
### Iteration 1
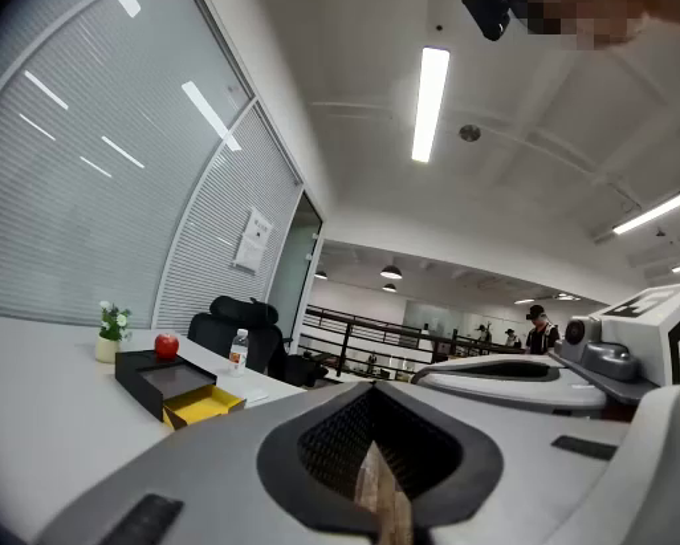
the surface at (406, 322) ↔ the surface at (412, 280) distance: 1.01m
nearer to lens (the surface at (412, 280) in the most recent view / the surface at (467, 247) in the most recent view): the surface at (467, 247) in the most recent view
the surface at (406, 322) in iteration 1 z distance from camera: 4.25m

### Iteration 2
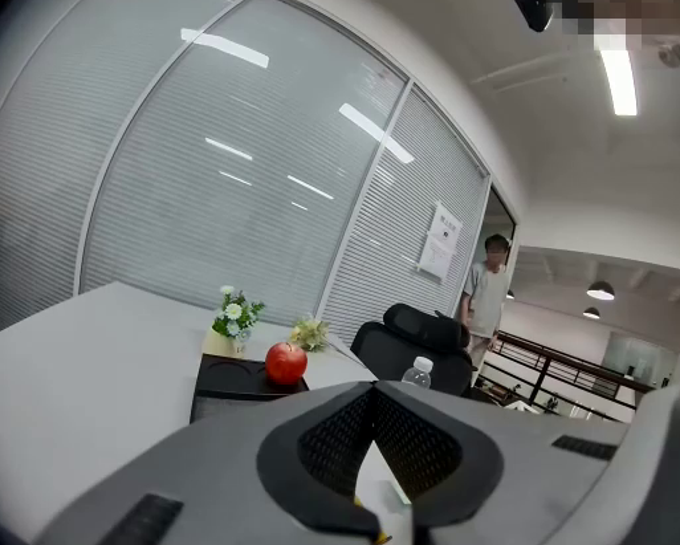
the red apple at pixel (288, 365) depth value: 0.35m
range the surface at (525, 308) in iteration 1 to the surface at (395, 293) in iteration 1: 3.38m
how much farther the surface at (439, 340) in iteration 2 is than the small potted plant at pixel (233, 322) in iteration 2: 0.30m
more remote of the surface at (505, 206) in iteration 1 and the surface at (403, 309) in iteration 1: the surface at (403, 309) in iteration 1
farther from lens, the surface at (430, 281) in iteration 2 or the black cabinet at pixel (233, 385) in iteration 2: the surface at (430, 281) in iteration 2
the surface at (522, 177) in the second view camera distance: 1.74m
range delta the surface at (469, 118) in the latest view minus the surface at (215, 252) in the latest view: 0.46m
